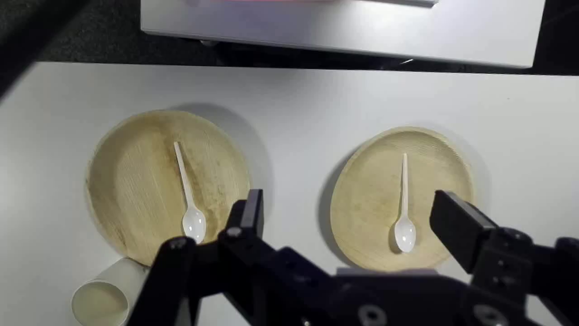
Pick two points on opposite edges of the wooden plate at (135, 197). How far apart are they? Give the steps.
Actual size ≈ 24.6 cm
Edge pixels: (91, 210), (239, 152)
Size in the image = √((239 - 91)² + (210 - 152)²) = 159 px
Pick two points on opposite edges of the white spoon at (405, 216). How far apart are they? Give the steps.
Actual size ≈ 16.7 cm
Edge pixels: (405, 153), (405, 252)
Size in the image = 252 - 153 = 99 px
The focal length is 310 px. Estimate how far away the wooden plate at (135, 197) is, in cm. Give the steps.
Depth = focal length × actual size / size in the image = 310 × 24.6 / 159 = 48.0 cm
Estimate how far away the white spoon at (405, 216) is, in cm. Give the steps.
Depth = focal length × actual size / size in the image = 310 × 16.7 / 99 = 52.3 cm
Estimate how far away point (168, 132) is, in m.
0.482
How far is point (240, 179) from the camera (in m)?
0.496
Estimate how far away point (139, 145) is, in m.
0.484
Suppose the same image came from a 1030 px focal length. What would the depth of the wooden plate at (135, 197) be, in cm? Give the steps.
Depth = focal length × actual size / size in the image = 1030 × 24.6 / 159 = 159.4 cm
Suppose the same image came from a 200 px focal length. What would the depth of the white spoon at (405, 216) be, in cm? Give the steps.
Depth = focal length × actual size / size in the image = 200 × 16.7 / 99 = 33.7 cm
